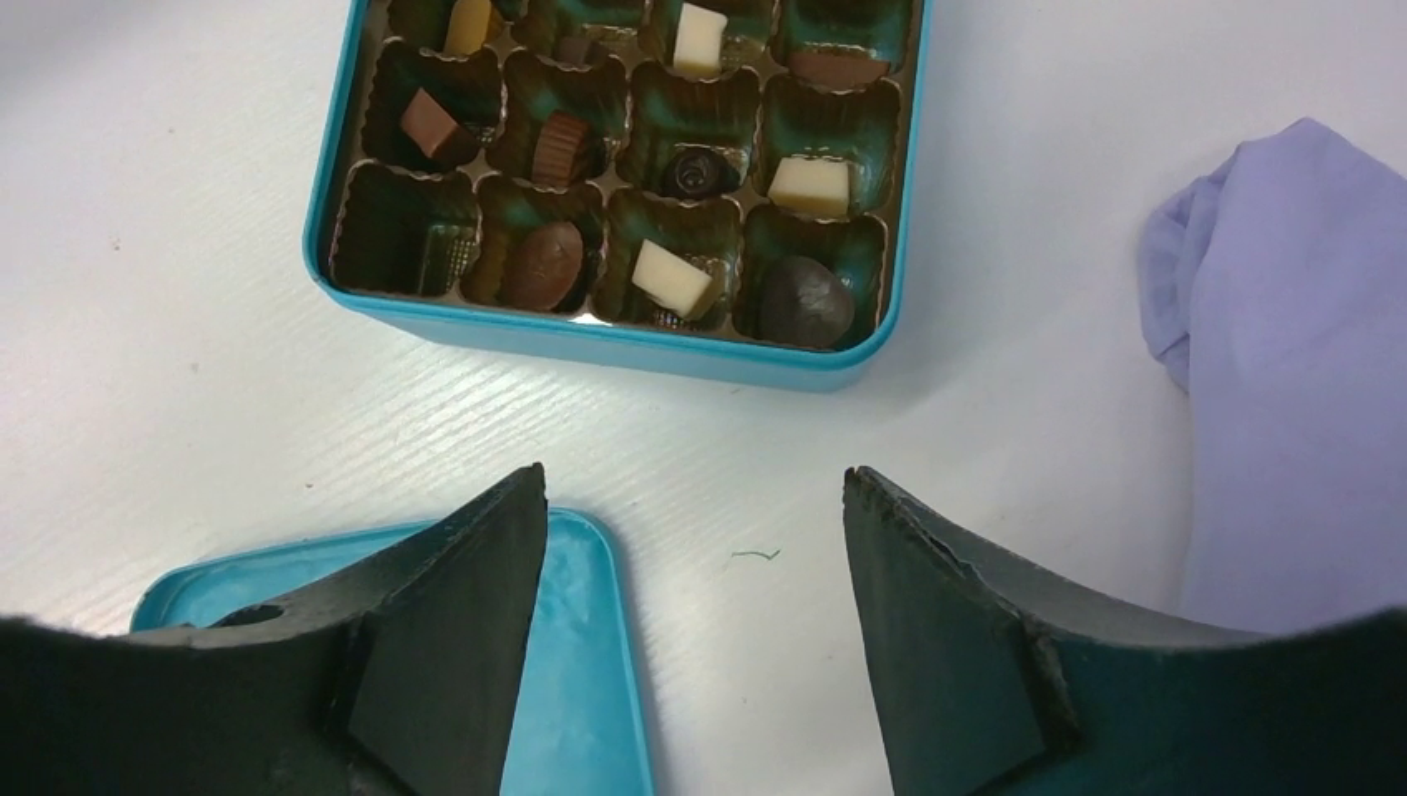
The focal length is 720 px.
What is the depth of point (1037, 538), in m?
0.243
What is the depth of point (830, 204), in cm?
23.6
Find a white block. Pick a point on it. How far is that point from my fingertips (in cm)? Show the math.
Where the fingertips would meet: pixel (692, 481), depth ≈ 15.0 cm
White block: pixel (808, 189), depth ≈ 23.5 cm
Forward = object depth - fingertip depth = 23.5 - 15.0 = 8.5 cm
Right of the fingertips ≈ 3.7 cm
Down from the fingertips ≈ -8.6 cm
Total distance = sqrt(forward^2 + right^2 + down^2) = sqrt(8.5^2 + 3.7^2 + (-8.6)^2) = 12.6 cm
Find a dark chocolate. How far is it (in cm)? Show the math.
Pixel: (808, 302)
Opposite edges: (760, 295), (854, 309)
Size in the image = sqrt((854 - 760)^2 + (309 - 295)^2) = 95 px
Real size ≈ 3.1 cm
Distance = focal length * real size / size in the image = 720 * 3.1 / 95 = 23.5 cm
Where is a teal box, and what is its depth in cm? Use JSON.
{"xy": [422, 223], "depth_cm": 25.9}
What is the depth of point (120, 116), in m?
0.300
